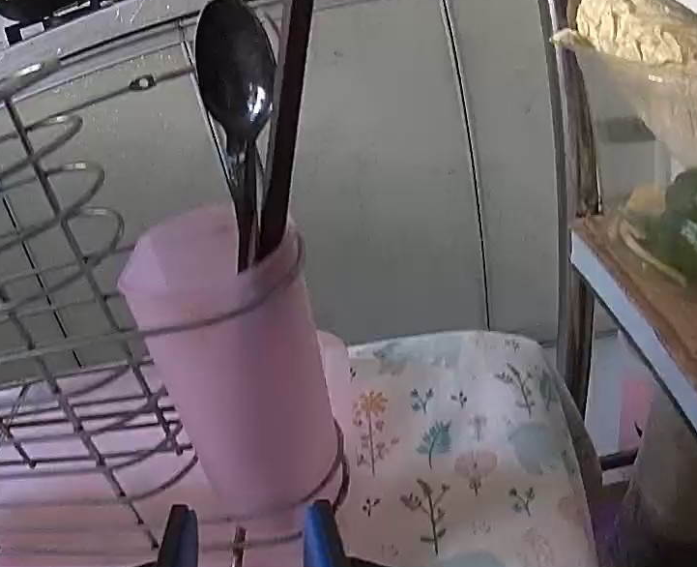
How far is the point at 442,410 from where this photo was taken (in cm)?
32.9

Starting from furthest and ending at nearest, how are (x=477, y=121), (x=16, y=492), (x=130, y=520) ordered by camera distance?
(x=477, y=121)
(x=16, y=492)
(x=130, y=520)

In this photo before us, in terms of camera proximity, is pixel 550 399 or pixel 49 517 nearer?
pixel 49 517

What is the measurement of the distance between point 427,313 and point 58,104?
0.718 m

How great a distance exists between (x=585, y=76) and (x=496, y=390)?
0.748 feet

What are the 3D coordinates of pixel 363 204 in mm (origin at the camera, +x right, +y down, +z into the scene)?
(25, -127, 961)

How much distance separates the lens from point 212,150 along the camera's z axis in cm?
89.8

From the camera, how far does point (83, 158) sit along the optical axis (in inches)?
34.71

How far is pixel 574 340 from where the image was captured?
544 millimetres

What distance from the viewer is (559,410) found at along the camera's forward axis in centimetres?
33.1

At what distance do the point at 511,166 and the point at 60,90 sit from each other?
724 mm

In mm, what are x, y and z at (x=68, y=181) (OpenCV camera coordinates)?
(-451, -180, 898)

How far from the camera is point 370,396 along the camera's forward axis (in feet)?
1.143

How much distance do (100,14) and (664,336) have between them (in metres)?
0.826

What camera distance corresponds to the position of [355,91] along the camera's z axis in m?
0.875

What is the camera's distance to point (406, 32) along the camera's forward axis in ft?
2.747

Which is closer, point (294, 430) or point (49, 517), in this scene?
point (294, 430)

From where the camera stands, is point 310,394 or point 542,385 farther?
point 542,385

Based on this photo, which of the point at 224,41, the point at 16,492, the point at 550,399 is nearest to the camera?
the point at 224,41

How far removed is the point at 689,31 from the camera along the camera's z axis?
341mm

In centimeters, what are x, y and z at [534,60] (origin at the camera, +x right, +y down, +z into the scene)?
(29.7, -35.2, 86.3)

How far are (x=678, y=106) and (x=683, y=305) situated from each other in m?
0.132

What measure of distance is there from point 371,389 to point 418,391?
0.093ft
